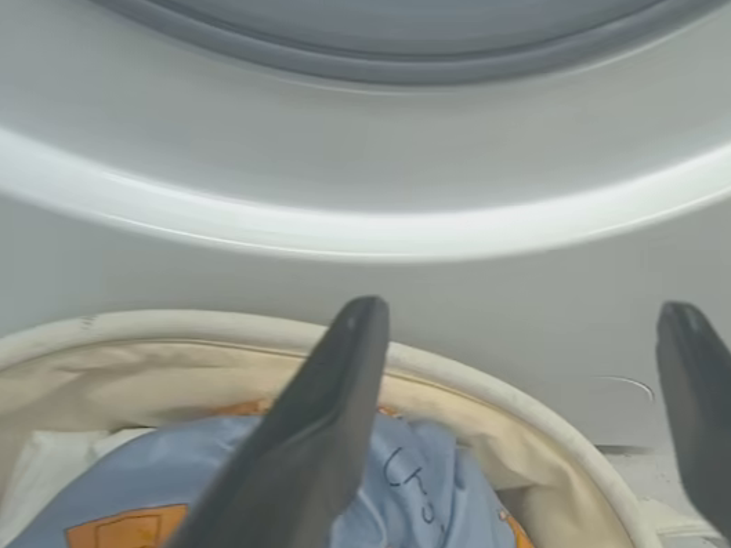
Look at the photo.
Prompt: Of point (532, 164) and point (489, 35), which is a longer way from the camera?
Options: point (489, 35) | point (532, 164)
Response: point (532, 164)

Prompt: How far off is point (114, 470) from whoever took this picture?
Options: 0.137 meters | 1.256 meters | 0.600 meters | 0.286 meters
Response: 0.286 meters

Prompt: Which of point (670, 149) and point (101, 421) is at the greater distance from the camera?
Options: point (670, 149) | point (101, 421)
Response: point (101, 421)

